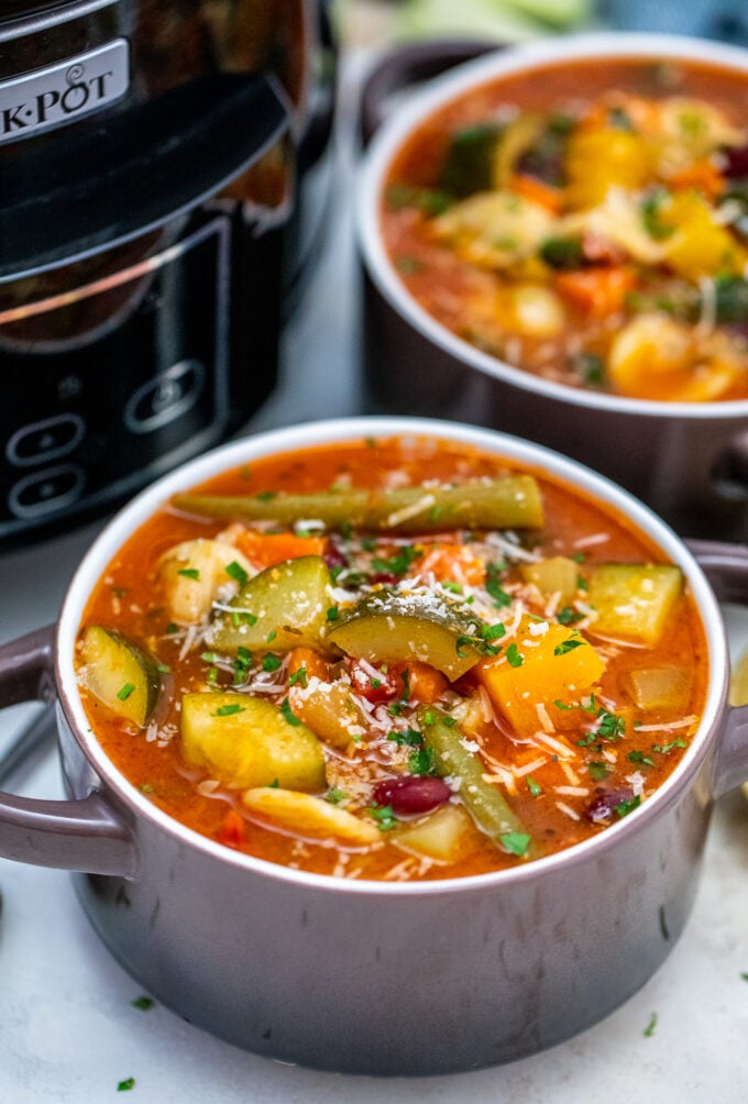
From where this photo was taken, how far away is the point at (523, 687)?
Roughly 424 mm
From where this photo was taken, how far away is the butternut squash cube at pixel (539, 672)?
Roughly 426 mm
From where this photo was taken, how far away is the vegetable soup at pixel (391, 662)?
Roughly 426 mm
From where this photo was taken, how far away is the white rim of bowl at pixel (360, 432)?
Roughly 487 mm
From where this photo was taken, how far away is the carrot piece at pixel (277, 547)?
Roughly 459 mm
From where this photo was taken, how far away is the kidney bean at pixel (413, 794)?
Roughly 408 mm
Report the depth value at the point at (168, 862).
Roughly 402 mm
